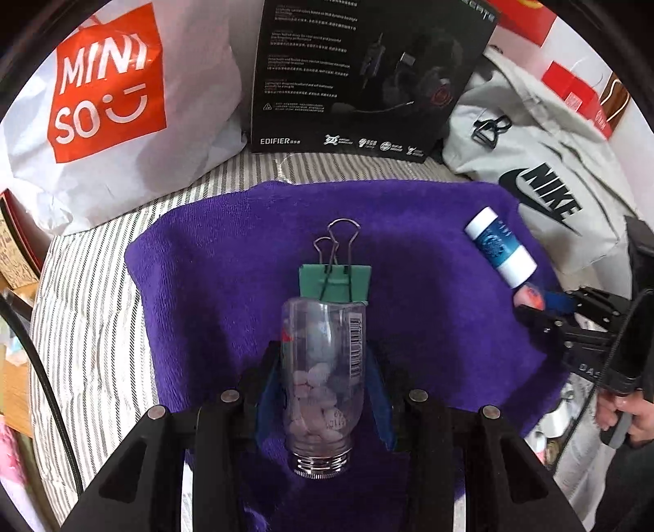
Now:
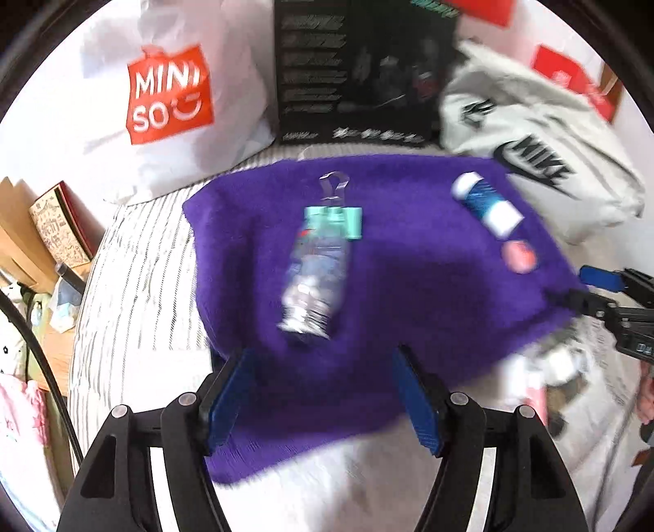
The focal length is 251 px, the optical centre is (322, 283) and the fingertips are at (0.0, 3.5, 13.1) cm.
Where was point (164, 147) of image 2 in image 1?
[99, 163]
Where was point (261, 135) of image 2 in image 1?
[230, 139]
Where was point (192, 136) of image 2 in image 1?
[136, 146]
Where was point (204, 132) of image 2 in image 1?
[153, 140]
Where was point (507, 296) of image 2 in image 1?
[513, 353]
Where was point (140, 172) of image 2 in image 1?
[72, 198]
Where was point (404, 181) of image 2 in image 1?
[408, 212]
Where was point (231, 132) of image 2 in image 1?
[190, 138]
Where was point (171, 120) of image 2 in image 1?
[104, 127]
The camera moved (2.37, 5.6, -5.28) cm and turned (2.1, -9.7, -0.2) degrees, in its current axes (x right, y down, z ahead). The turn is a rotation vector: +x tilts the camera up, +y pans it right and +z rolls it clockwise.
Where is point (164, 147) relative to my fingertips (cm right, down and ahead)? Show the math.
Same point in image 1: (99, 163)
Lens distortion: too large to triangulate
Depth by eye ≈ 17.6 cm
Right of the camera ≈ -14.9 cm
Down from the camera ≈ -12.9 cm
From the fingertips = (right, down, depth) - fingertips = (-14.9, -12.9, 17.6) - (0.0, 3.5, 13.1) = (-14.9, -16.4, 4.5) cm
If I closed now, would that point be between the fingertips? no
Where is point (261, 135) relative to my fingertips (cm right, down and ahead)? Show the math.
Same point in image 1: (230, 139)
Lens distortion: too large to triangulate
Depth by eye ≈ 26.0 cm
Right of the camera ≈ -7.4 cm
Down from the camera ≈ -18.0 cm
From the fingertips = (right, down, depth) - fingertips = (-7.4, -18.0, 26.0) - (0.0, 3.5, 13.1) = (-7.4, -21.5, 12.9) cm
If I closed now, would that point be between the fingertips? no
